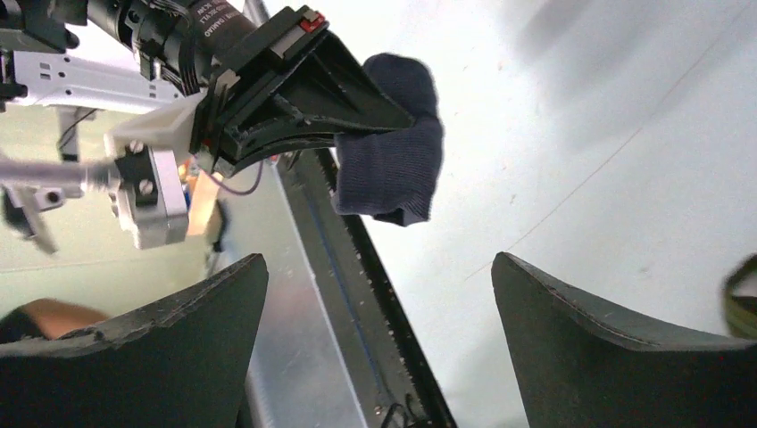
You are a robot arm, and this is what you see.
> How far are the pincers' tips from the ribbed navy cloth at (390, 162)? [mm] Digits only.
102
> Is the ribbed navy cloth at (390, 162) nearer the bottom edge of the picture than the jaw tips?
no
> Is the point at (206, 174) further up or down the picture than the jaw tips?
up
